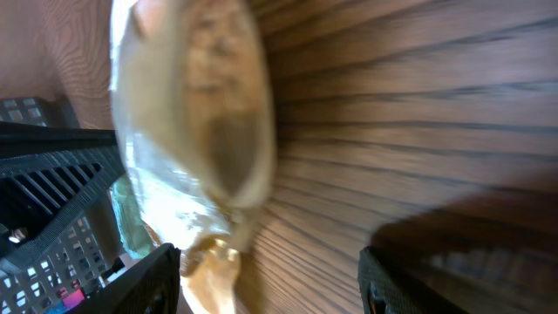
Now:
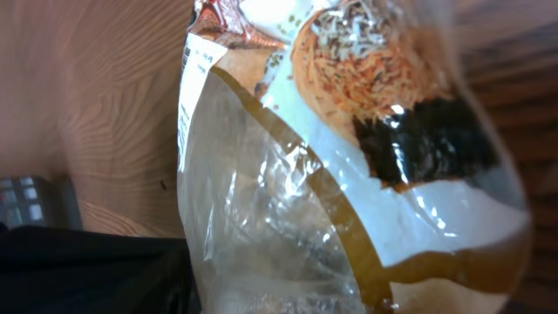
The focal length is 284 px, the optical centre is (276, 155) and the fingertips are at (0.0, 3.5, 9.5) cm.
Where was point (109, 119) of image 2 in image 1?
[79, 42]
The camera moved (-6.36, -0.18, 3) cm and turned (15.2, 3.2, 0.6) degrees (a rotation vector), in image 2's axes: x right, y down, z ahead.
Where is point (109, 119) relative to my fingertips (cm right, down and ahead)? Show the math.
In image 1: (79, 42)
Lens distortion: small
With the camera's turn undone = (79, 42) rotated by (-15.2, -3.2, -0.6) degrees = (68, 122)
Parallax in x = 68 - 109 = -41 px
Pixels from centre = 68 - 276 = -208 px
Depth = (focal length · move right - pixels from centre · move ahead) / parallax = (284 · (-6.36) - (-208) · 3) / (-41) = (-1806.24 - (-624)) / (-41) = -1182.24 / (-41) = 28.8 cm
Right of the camera ≈ -17.1 cm
Down from the camera ≈ -3.8 cm
Offset = (right, down, depth) - fingertips = (-17.1, -3.8, 28.8) - (0.0, 3.5, 9.5) = (-17.1, -7.3, 19.3) cm
If I closed now, would that point be between the fingertips? no
